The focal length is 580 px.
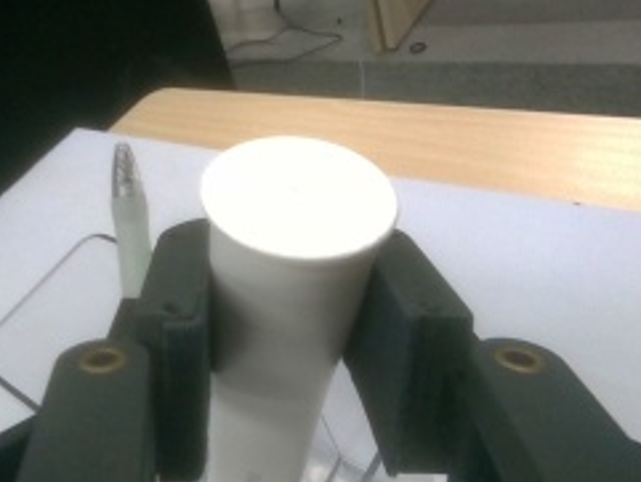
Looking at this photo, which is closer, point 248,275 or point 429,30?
point 248,275

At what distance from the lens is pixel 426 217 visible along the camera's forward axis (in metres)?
0.316

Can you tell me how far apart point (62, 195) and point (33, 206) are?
0.080 feet

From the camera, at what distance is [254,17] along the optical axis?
2142 mm

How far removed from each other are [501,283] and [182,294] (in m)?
0.223

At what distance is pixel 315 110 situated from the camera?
1.494 ft

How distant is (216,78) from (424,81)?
56.6 centimetres

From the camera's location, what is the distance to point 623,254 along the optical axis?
0.275 m

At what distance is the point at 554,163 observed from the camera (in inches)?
14.02

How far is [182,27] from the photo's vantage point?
1.318 meters

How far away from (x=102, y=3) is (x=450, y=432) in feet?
4.129

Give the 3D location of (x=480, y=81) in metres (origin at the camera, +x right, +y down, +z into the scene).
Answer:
(0.402, -0.412, 1.559)

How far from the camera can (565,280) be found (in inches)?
10.66

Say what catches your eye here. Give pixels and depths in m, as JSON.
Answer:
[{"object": "white cylindrical marker", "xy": [291, 307], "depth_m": 0.082}]

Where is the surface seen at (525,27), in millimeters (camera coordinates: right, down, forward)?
(558, -592, 1692)

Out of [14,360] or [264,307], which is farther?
[14,360]

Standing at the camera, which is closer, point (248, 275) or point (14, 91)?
point (248, 275)

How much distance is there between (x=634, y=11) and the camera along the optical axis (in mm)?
1620
